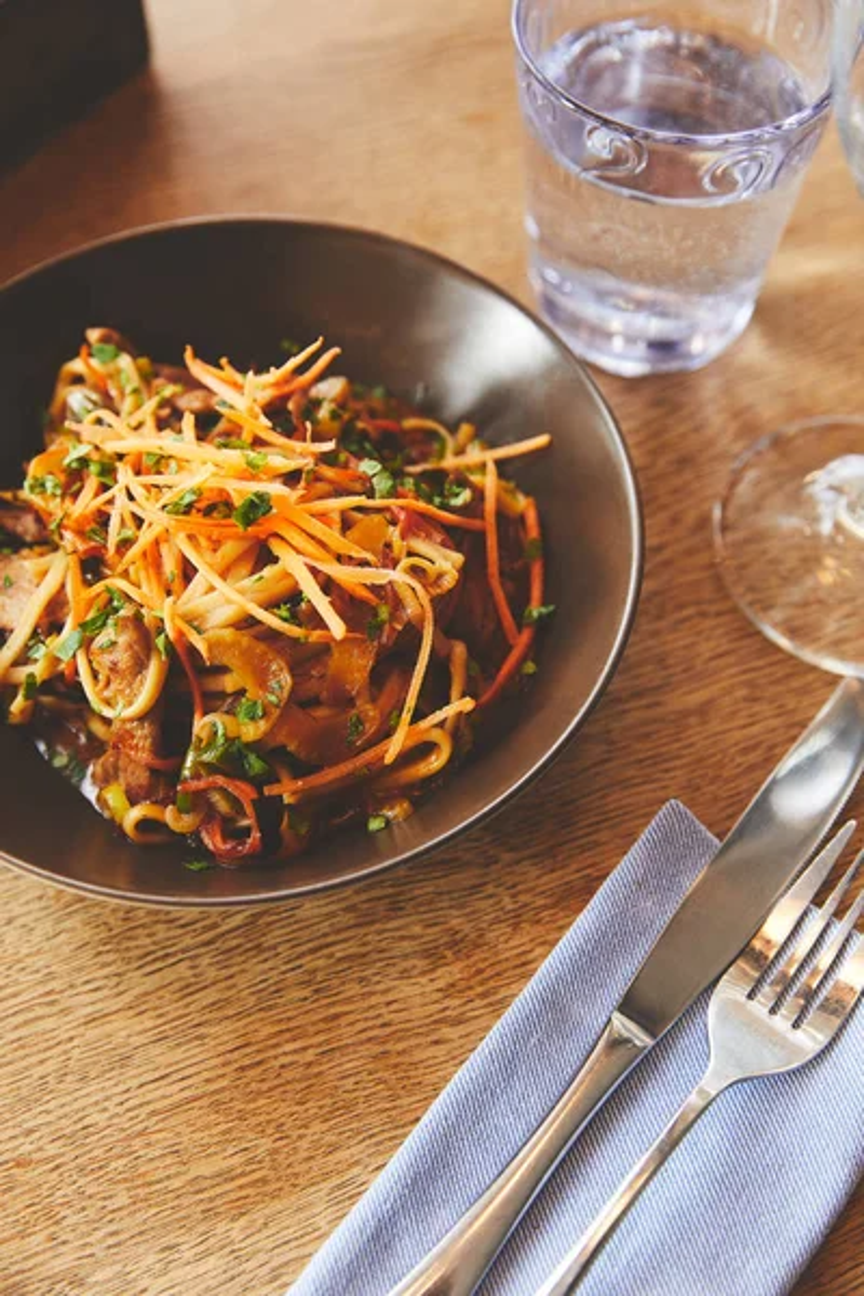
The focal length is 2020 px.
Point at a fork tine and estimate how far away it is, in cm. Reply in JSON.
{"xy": [793, 903], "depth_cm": 50.0}
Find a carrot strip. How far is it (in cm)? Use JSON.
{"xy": [534, 601], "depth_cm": 54.5}
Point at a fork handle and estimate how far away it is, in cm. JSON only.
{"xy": [631, 1189], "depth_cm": 46.4}
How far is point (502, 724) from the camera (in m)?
0.527
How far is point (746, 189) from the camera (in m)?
0.560
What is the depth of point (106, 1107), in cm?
49.1
